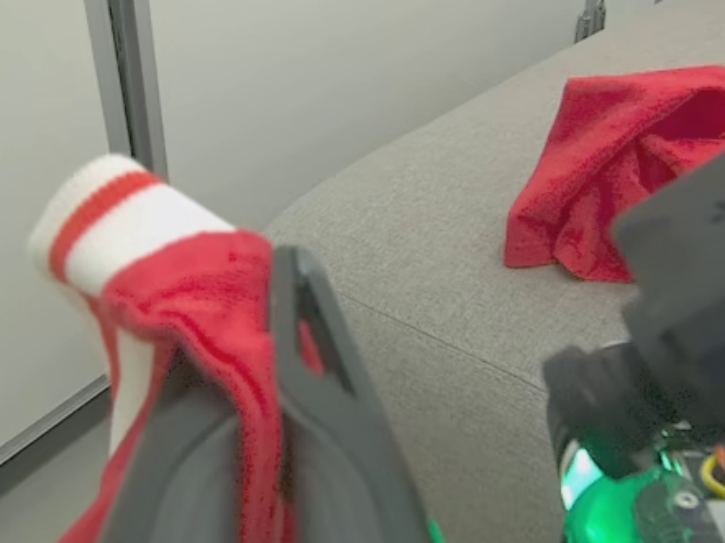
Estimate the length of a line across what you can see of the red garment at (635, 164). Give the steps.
Actual size ≈ 13.5 cm
Edges: (585, 278), (677, 69)
Apparent size = √((677 - 585)² + (278 - 69)²) = 228 px
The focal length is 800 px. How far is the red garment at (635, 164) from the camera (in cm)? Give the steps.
Depth = focal length × actual size / apparent size = 800 × 13.5 / 228 = 47.4 cm
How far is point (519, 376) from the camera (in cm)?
46.6
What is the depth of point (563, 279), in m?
0.505
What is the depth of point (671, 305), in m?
0.084
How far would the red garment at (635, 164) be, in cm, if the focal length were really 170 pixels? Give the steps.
Depth = focal length × actual size / apparent size = 170 × 13.5 / 228 = 10.1 cm
